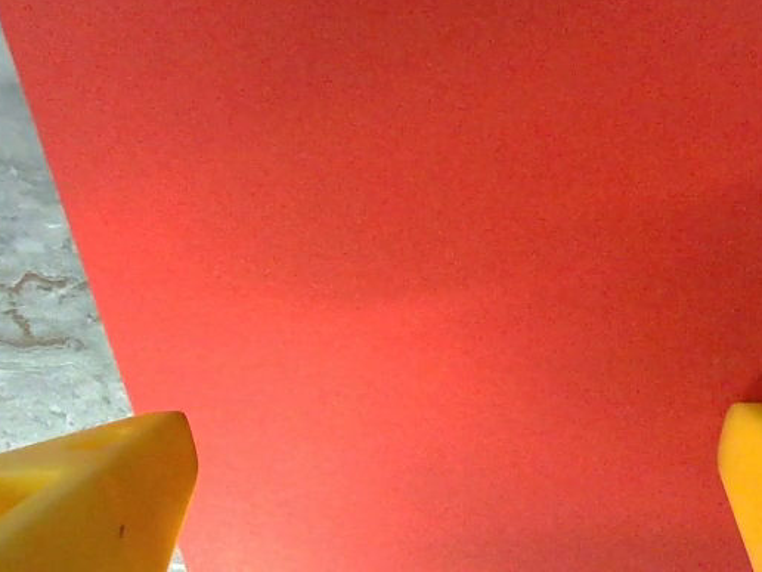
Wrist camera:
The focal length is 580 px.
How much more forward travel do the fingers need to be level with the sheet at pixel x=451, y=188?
0.018 meters
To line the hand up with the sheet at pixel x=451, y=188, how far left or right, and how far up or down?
0.001 meters to the left and 0.036 meters up
